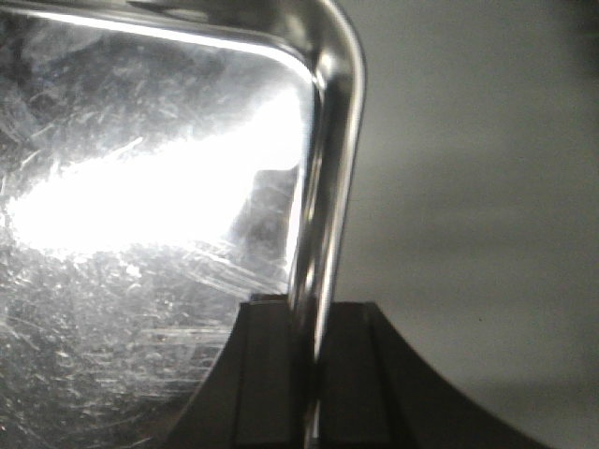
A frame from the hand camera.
1. Range to the point at (383, 356)?
[a] 4.1 cm
[b] 1.9 cm
[c] 8.7 cm
c
2. Estimate depth: the point at (314, 348).
[a] 9.5 cm
[b] 37.2 cm
[c] 18.8 cm
a
3. How far is the point at (64, 415) from me, looking through this camera?
[a] 4.2 cm
[b] 2.3 cm
[c] 7.9 cm
[d] 14.5 cm
d
4. how far is the point at (40, 238) from the point at (85, 340) in real life
[a] 3.5 cm
[b] 6.3 cm
[c] 1.1 cm
[d] 1.9 cm
a
